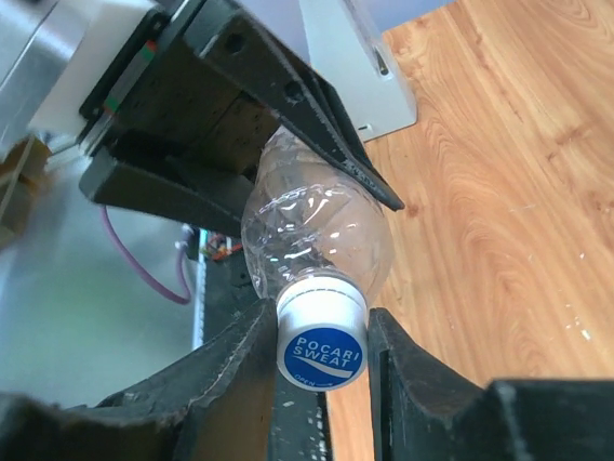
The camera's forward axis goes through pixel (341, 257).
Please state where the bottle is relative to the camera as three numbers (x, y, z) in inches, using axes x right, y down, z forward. (-0.4, -0.4, 7.0)
